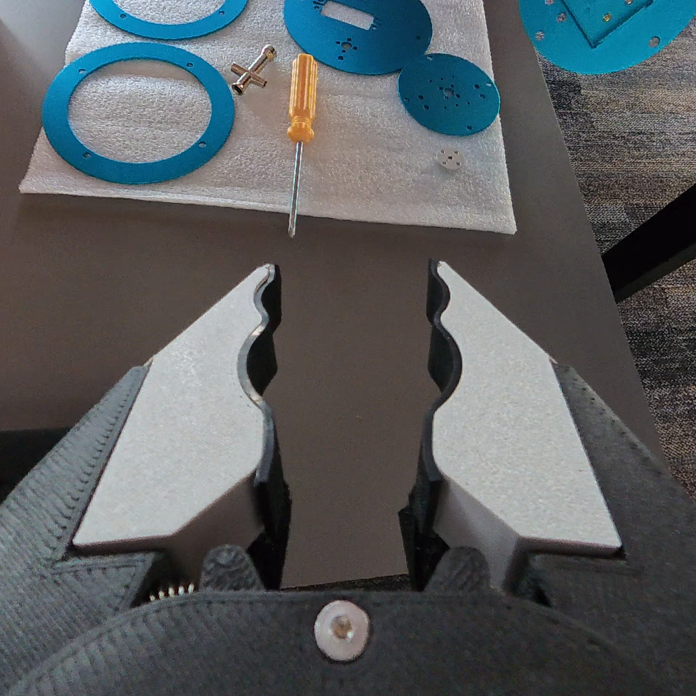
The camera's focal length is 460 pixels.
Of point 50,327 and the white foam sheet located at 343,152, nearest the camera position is point 50,327.
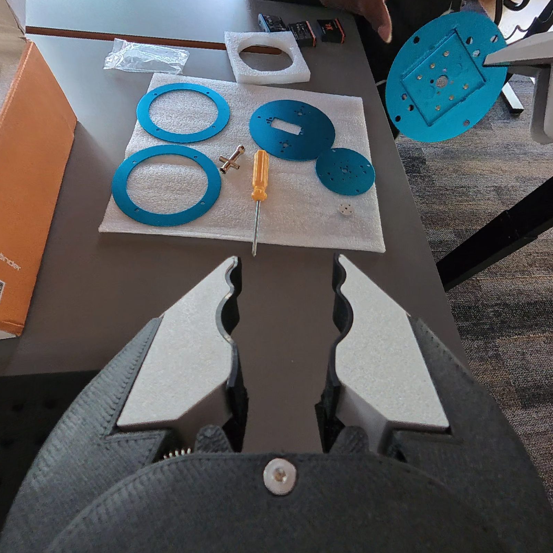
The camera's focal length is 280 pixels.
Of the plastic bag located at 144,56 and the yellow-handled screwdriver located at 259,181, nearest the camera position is the yellow-handled screwdriver.
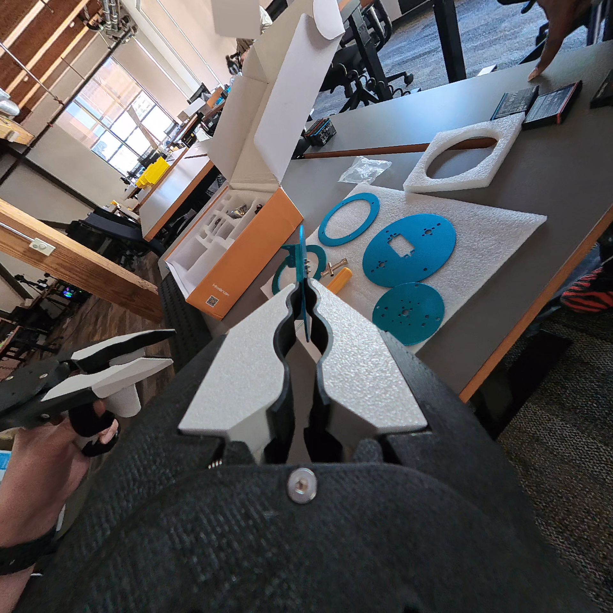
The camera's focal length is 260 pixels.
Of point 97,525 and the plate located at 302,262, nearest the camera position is point 97,525.
